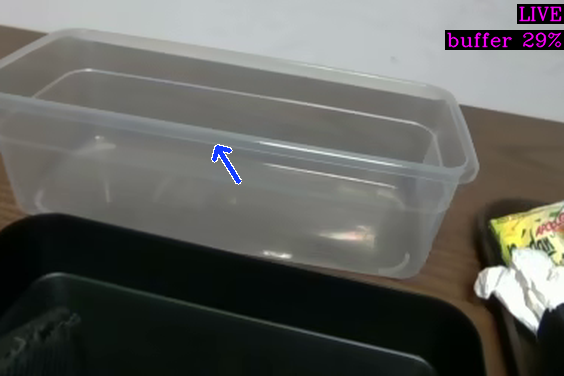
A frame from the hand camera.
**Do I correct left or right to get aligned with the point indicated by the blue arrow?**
left

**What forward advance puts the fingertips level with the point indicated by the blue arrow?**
206 millimeters

